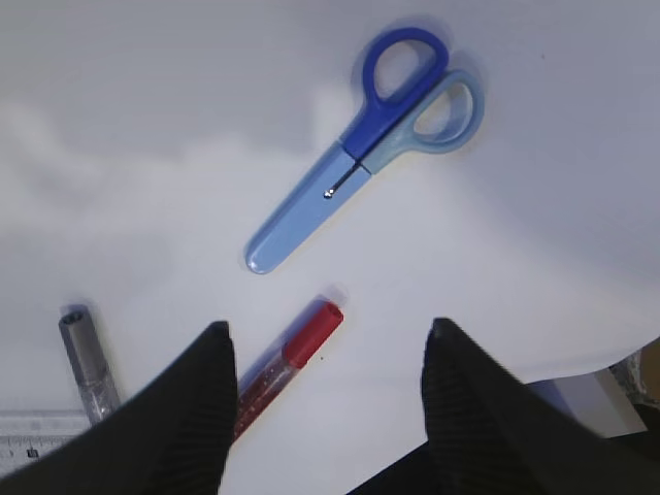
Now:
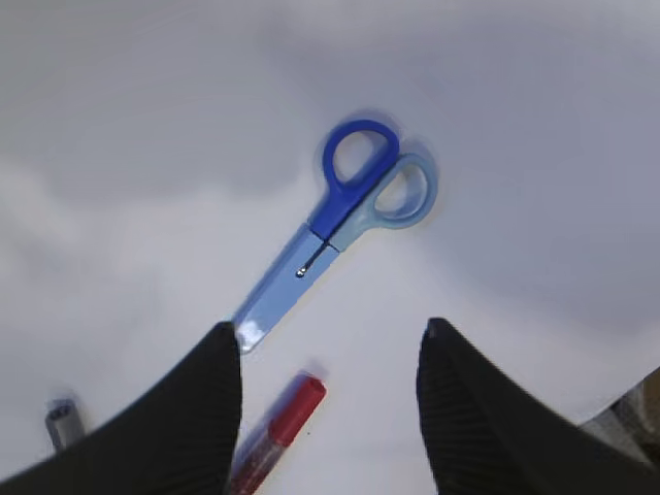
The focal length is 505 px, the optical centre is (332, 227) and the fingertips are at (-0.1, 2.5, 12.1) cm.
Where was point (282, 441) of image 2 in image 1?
[295, 363]
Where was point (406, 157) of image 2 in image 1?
[454, 74]
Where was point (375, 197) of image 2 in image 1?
[415, 118]
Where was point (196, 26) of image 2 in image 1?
out of view
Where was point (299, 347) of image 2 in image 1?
[320, 270]
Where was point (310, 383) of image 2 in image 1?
[328, 308]
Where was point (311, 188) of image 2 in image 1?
[348, 103]
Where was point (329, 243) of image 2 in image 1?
[361, 164]
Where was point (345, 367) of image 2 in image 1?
[366, 294]
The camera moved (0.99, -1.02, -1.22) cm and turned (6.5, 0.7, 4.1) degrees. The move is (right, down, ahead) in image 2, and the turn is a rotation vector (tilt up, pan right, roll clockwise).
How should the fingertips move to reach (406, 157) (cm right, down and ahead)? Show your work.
Same point in image 1: (454, 74)
Lens distortion: small
Corrected for the turn = (454, 74) rotated by (-6.5, -0.7, -4.1) degrees = (435, 127)
Parallax in y = 127 − 157 = -30 px
Pixels from centre = 127 − 227 = -100 px
Depth = (focal length × move down − pixels from centre × move ahead) ÷ parallax = (505 × (-1.02) − (-100) × (-1.22)) ÷ (-30) = (-515.1 − 122) ÷ (-30) = -637.1 ÷ (-30) = 21.2 cm
Right of the camera = (x − centre x) × depth ÷ focal length = (406 − 332) × 21.2 ÷ 505 = 3.1 cm
Down from the camera = (y − centre y) × depth ÷ focal length = (157 − 227) × 21.2 ÷ 505 = -2.9 cm
Offset = (right, down, depth) − fingertips = (3.1, -2.9, 21.2) − (-0.1, 2.5, 12.1) = (3.2, -5.4, 9.1) cm
Is that point where the fingertips would close? no
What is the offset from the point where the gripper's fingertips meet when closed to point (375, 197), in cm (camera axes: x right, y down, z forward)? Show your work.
Same point in image 1: (415, 118)
Lens distortion: small
Corrected for the turn = (415, 118) rotated by (-6.5, -0.7, -4.1) degrees = (401, 172)
Parallax in x = 401 − 375 = 26 px
Pixels from centre = 401 − 332 = 69 px
Depth = (focal length × move right − pixels from centre × move ahead) ÷ parallax = (505 × 0.99 − 69 × (-1.22)) ÷ 26 = (499.95 − (-84.18)) ÷ 26 = 584.13 ÷ 26 = 22.5 cm
Right of the camera = (x − centre x) × depth ÷ focal length = (375 − 332) × 22.5 ÷ 505 = 1.9 cm
Down from the camera = (y − centre y) × depth ÷ focal length = (197 − 227) × 22.5 ÷ 505 = -1.3 cm
Offset = (right, down, depth) − fingertips = (1.9, -1.3, 22.5) − (-0.1, 2.5, 12.1) = (2.0, -3.8, 10.4) cm
Is that point where the fingertips would close? no
